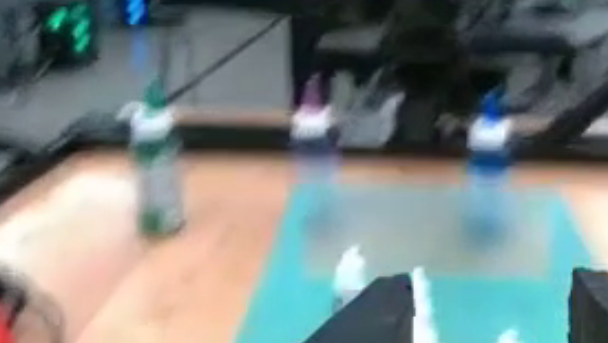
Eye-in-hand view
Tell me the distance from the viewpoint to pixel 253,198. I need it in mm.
Roughly 672 mm from the viewpoint.
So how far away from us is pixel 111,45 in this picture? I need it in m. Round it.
Its depth is about 5.42 m.
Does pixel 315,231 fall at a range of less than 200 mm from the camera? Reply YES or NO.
NO.
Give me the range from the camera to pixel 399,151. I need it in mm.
765 mm from the camera.
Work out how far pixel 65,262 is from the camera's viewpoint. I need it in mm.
562 mm.
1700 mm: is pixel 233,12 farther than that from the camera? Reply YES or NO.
NO.
